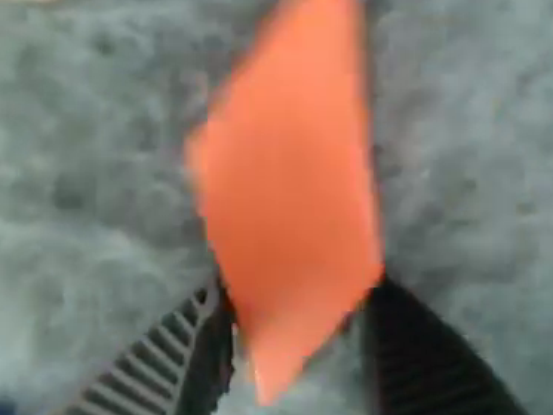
Distance between the point at (352, 271) and the point at (353, 169) please
Measure in inches.
My estimate is 0.7 in.
Distance between the point at (531, 285) and the point at (521, 363) please
Measure in inches.
My estimate is 0.7 in.
Distance between the point at (257, 57) and the point at (137, 283) please
Measure in inches.
My estimate is 1.7 in.
Looking at this photo, what's the depth of the point at (386, 157)? Measure in inches.
It's 3.9 in away.
